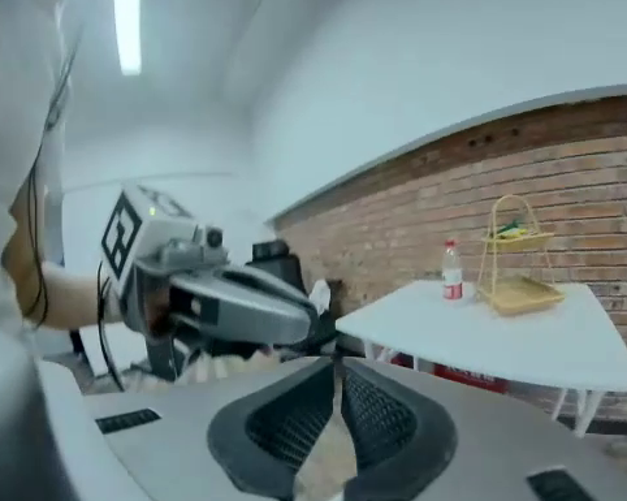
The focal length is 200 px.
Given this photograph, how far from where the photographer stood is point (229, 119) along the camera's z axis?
2490 millimetres

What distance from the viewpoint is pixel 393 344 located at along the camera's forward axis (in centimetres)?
45.7

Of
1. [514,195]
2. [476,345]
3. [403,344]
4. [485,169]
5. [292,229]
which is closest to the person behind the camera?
[476,345]

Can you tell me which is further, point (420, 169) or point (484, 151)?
point (420, 169)

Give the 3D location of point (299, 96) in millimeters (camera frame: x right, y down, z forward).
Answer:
(-146, -1323, 1490)

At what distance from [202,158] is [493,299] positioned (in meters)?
3.023

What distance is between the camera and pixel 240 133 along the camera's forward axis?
2.558m

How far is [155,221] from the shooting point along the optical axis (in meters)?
0.133

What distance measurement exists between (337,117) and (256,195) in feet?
5.652

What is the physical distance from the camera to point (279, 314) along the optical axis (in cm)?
13.2

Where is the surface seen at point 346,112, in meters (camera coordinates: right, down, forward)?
(0.186, -0.861, 1.088)

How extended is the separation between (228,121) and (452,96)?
2854 millimetres

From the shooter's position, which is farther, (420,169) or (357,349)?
(357,349)

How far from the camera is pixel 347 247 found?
1.459 m

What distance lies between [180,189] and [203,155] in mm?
536

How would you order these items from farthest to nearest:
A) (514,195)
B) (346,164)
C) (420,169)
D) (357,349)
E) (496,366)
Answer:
(357,349) → (346,164) → (420,169) → (514,195) → (496,366)

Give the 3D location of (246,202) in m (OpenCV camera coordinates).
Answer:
(-0.884, -0.635, 2.547)

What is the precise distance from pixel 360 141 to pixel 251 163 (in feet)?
6.645

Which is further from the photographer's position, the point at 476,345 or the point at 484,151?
the point at 484,151

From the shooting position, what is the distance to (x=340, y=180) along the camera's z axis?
127.5 centimetres

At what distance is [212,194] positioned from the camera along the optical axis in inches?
92.44

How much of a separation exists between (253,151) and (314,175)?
1.653m

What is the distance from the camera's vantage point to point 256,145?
2.486 meters
